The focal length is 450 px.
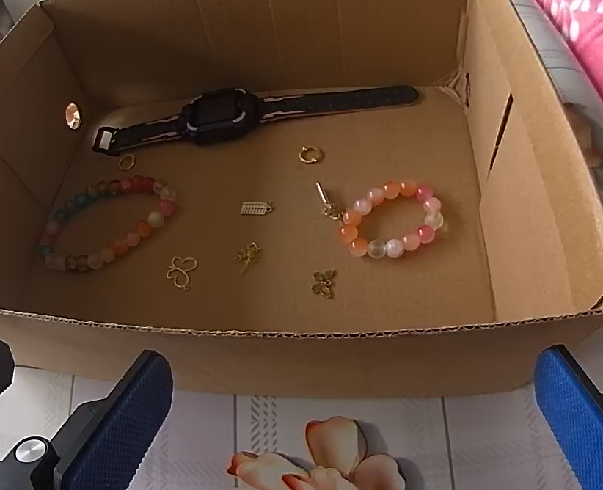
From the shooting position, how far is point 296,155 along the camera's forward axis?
27.6 cm

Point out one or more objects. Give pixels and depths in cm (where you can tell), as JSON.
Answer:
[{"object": "black watch", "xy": [226, 115], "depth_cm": 28.3}, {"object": "large multicoloured bead bracelet", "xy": [108, 227]}, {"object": "open cardboard box", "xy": [226, 358], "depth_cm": 13.3}, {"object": "small pink-orange bead bracelet", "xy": [392, 222]}]

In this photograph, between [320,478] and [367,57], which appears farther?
[367,57]

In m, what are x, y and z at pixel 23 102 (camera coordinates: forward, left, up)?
(0.249, 0.189, 0.091)

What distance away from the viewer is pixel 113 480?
0.072 m

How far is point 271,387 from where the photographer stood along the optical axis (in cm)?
17.9

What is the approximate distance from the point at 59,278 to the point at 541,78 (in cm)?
27.8

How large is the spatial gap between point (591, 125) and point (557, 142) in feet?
0.519

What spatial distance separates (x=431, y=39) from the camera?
26.0 centimetres

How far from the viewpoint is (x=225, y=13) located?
0.843 feet

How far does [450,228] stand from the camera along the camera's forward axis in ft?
0.769

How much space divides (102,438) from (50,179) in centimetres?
27.1

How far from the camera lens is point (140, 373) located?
91 millimetres

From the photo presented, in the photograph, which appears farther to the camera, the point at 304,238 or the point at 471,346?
the point at 304,238

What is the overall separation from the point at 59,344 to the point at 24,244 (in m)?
0.151

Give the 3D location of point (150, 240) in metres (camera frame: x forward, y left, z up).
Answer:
(0.259, 0.091, 0.002)

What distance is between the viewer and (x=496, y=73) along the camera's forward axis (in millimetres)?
189

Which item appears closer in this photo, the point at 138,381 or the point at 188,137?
the point at 138,381
